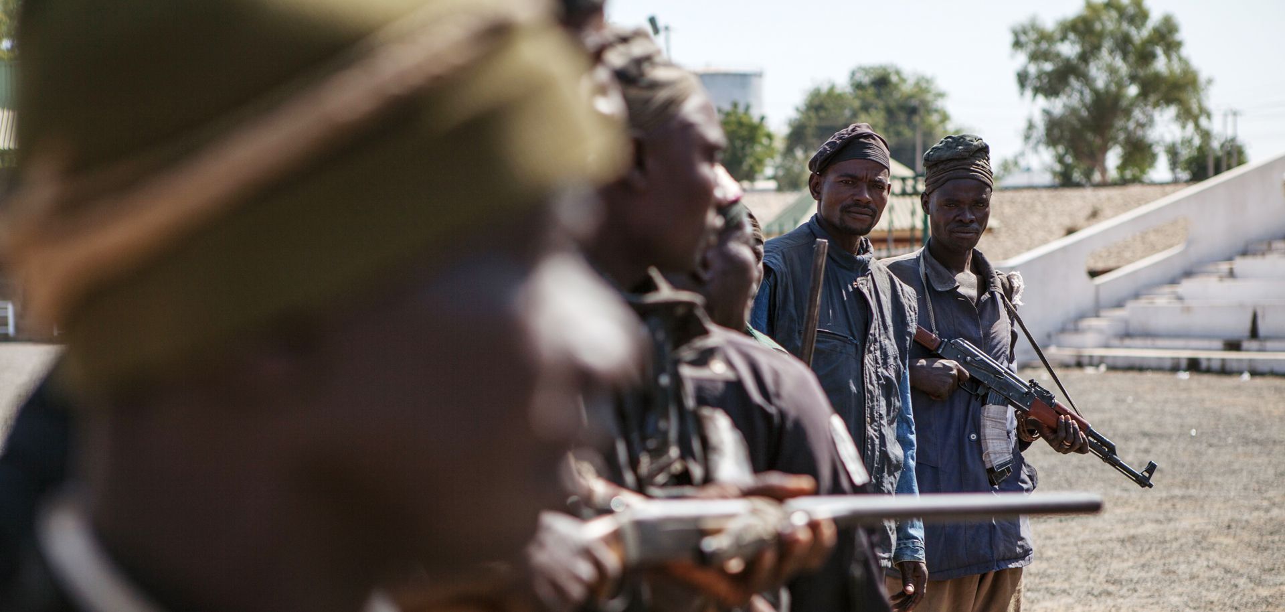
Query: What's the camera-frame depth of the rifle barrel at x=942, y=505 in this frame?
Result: 2.59m or so.
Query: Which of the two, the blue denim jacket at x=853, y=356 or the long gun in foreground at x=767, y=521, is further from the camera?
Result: The blue denim jacket is the farther one.
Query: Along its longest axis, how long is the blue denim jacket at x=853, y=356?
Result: About 0.83m, I think.
